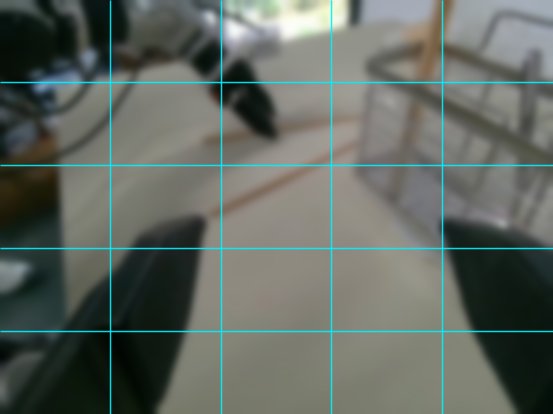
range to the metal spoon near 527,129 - 9.3 inches
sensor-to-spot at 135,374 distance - 2.4 inches
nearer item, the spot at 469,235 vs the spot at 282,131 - the spot at 469,235
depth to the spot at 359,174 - 15.1 inches
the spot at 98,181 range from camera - 16.4 inches
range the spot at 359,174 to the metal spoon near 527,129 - 6.7 inches
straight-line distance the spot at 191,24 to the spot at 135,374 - 15.5 inches
